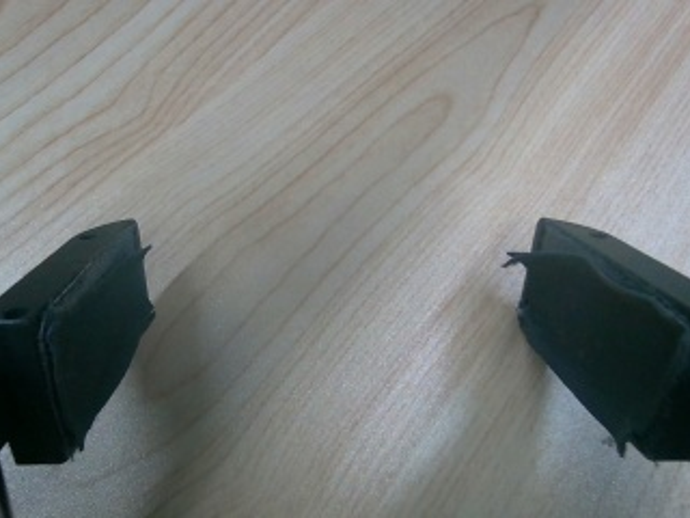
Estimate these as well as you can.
Which is at less depth: the spot at pixel <20, 307> or the spot at pixel <37, 130>? Return JSON.
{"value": "spot at pixel <20, 307>"}
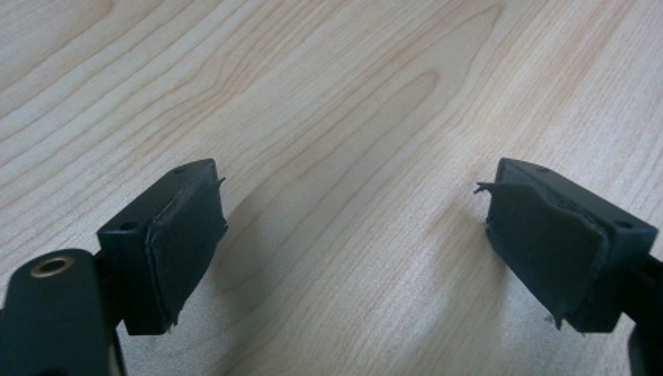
Which is at less depth: the spot at pixel <404, 88> or the spot at pixel <477, 231>? Return JSON.
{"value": "spot at pixel <477, 231>"}
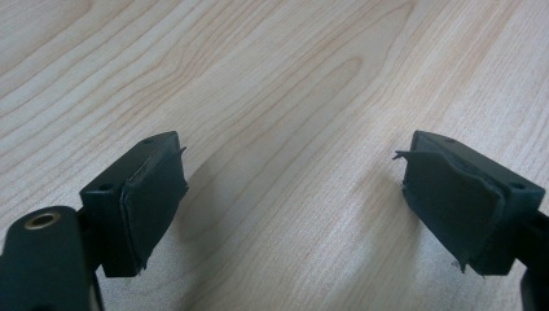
Which is at less depth: the spot at pixel <153, 27> or the spot at pixel <104, 167>? Return JSON.
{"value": "spot at pixel <104, 167>"}
